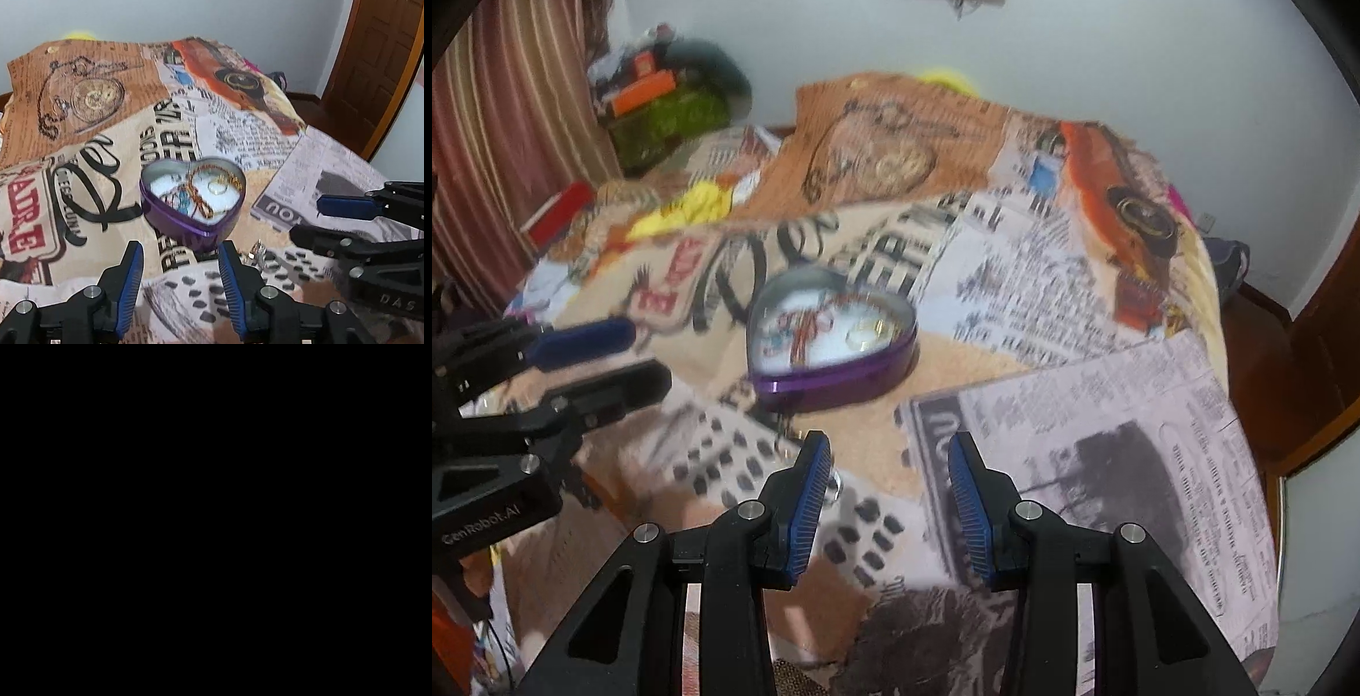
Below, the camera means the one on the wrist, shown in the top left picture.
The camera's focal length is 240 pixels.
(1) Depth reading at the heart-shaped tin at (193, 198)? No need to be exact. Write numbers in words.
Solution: Twenty-one centimetres
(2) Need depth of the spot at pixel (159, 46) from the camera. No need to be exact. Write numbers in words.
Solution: Seventy-three centimetres
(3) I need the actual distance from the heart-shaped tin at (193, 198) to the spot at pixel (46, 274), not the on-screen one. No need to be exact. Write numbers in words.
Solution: Fifteen centimetres
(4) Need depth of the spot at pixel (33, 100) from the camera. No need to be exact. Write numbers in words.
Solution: Forty-one centimetres
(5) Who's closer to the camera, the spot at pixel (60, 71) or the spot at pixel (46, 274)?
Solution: The spot at pixel (46, 274)
